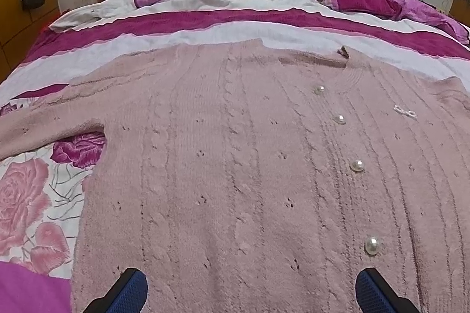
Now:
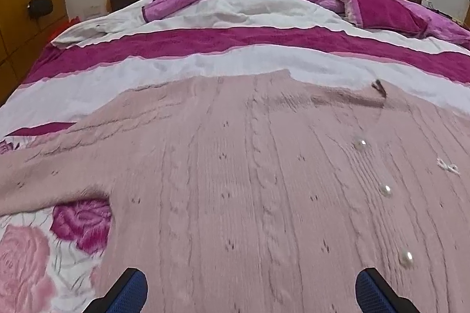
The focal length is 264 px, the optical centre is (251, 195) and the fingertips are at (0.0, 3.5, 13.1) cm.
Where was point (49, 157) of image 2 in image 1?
[52, 106]
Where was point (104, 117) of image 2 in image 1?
[101, 75]
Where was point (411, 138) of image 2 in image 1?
[370, 90]
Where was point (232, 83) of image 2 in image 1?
[211, 48]
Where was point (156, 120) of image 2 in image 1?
[145, 76]
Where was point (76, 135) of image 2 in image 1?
[76, 89]
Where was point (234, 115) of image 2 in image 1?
[210, 70]
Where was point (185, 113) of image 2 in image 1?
[169, 70]
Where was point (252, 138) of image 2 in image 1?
[225, 84]
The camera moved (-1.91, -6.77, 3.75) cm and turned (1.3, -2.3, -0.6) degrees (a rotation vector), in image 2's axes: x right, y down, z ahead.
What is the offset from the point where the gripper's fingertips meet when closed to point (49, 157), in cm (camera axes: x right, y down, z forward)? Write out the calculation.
In image 1: (52, 106)
Lens distortion: too large to triangulate
Depth ≈ 22.5 cm
Right of the camera ≈ -22.3 cm
Down from the camera ≈ -4.2 cm
Offset = (right, down, depth) − fingertips = (-22.3, -4.2, 22.5) − (0.0, 3.5, 13.1) = (-22.3, -7.7, 9.4) cm
Between the fingers? no
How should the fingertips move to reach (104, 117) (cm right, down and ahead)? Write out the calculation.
In image 1: (101, 75)
Lens distortion: too large to triangulate
Depth ≈ 26.1 cm
Right of the camera ≈ -16.9 cm
Down from the camera ≈ -9.0 cm
Offset = (right, down, depth) − fingertips = (-16.9, -9.0, 26.1) − (0.0, 3.5, 13.1) = (-16.9, -12.5, 13.0) cm
Between the fingers? no
